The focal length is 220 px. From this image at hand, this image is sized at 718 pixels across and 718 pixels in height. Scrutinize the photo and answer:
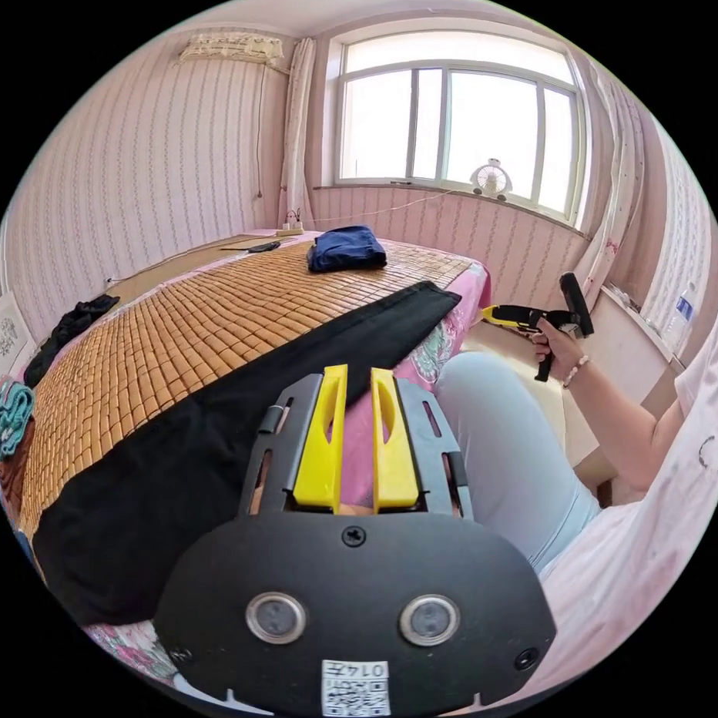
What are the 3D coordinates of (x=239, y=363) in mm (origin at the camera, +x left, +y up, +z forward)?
(212, -6, 351)

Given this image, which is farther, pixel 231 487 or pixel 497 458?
pixel 497 458

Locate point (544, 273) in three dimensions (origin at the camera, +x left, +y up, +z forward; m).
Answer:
(-1.466, 0.698, 1.272)

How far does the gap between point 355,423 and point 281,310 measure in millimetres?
353

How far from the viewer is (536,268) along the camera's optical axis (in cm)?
129.0

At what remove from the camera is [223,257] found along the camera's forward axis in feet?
3.40

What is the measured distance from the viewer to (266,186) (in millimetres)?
1874

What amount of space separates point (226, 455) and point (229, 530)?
204 mm

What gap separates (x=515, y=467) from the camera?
0.787ft

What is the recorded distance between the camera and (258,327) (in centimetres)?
44.4

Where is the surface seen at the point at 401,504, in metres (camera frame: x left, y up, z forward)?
(-0.014, -0.046, 0.059)

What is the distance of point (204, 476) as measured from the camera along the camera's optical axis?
0.581 ft

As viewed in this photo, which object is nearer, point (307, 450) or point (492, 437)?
point (307, 450)

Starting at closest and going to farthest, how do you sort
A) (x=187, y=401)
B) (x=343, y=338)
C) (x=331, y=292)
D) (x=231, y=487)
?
(x=231, y=487) < (x=187, y=401) < (x=343, y=338) < (x=331, y=292)

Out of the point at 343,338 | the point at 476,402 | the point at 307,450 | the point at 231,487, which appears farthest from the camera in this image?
the point at 343,338

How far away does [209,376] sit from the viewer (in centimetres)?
32.1

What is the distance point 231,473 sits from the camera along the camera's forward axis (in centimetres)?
18.8

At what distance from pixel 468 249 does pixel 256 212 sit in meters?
2.22

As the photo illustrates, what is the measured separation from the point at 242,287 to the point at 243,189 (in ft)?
6.76

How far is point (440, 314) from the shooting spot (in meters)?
0.47

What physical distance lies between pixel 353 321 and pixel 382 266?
461 millimetres

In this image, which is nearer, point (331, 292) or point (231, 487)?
point (231, 487)

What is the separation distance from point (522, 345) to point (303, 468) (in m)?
2.15
